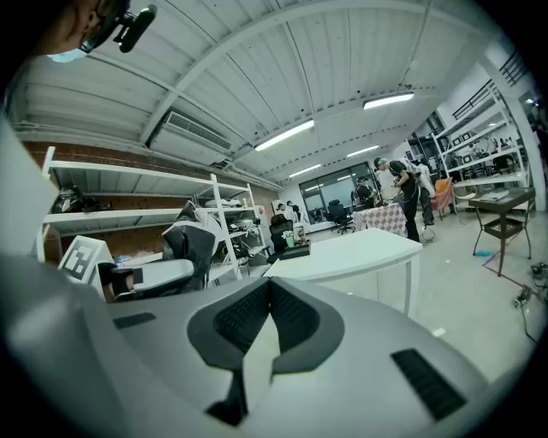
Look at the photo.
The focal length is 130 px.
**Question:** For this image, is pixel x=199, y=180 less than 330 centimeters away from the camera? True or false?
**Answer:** true

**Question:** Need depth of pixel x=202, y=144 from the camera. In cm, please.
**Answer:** 190.8 centimeters.

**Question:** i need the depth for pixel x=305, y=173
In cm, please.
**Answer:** Maybe 515.6 centimeters.

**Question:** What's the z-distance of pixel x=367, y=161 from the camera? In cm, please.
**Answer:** 447.5 centimeters, roughly.

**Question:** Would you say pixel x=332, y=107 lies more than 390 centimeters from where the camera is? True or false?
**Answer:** false

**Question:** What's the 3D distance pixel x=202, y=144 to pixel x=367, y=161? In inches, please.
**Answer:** About 231.0 inches, straight-line.

